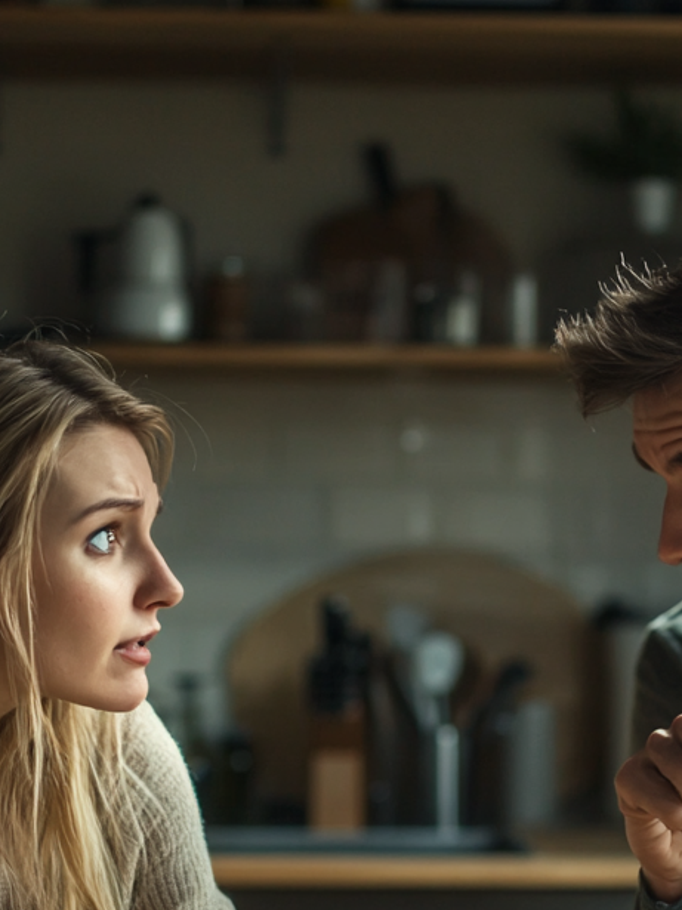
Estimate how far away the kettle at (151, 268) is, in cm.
295.3
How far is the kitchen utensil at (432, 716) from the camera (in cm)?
301.4
